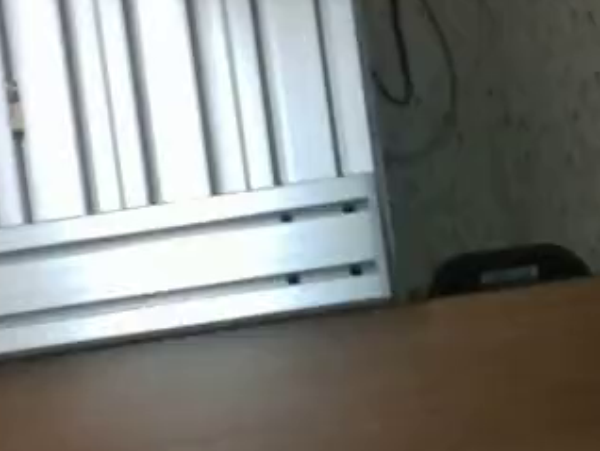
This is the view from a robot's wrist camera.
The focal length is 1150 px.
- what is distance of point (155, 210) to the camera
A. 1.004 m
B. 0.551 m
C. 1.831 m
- B
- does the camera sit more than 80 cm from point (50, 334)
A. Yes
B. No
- B
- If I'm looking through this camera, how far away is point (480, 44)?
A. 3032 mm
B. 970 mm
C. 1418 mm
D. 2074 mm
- C
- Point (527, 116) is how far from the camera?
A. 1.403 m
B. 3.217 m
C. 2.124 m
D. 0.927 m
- A
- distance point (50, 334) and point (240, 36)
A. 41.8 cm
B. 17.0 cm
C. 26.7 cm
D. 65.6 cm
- B
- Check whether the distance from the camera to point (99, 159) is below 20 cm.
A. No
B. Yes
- A
